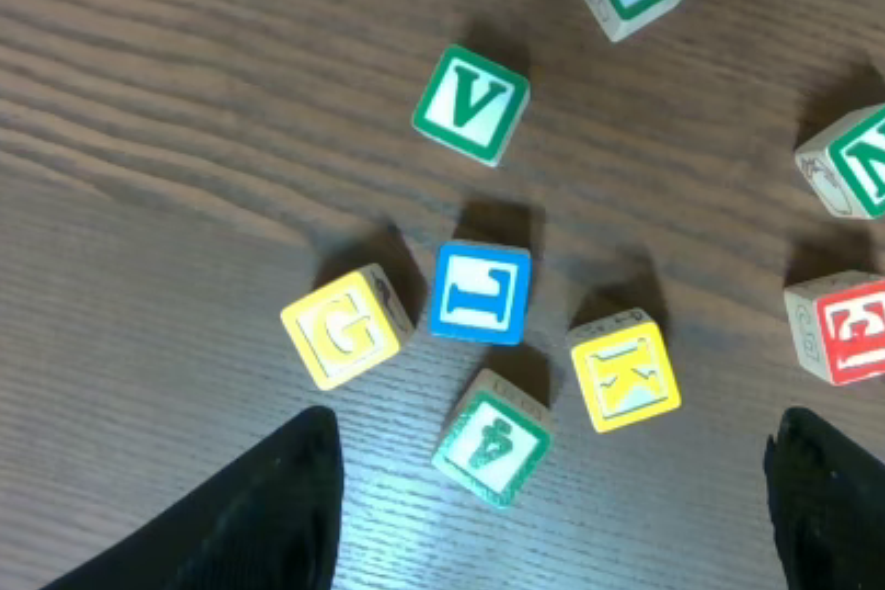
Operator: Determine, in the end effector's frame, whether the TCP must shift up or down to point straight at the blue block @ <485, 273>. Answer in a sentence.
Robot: The gripper should go down.
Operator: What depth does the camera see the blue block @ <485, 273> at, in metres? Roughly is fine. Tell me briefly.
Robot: Approximately 0.23 m.
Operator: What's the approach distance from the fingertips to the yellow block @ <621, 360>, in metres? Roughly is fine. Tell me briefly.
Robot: Approx. 0.12 m.
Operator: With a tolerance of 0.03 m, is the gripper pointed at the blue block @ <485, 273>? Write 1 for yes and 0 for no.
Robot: 0
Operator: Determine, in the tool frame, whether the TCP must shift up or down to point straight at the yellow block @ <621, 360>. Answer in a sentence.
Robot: Move down.
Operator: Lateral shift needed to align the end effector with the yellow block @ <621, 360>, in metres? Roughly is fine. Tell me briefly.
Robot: Roughly 0.02 m right.
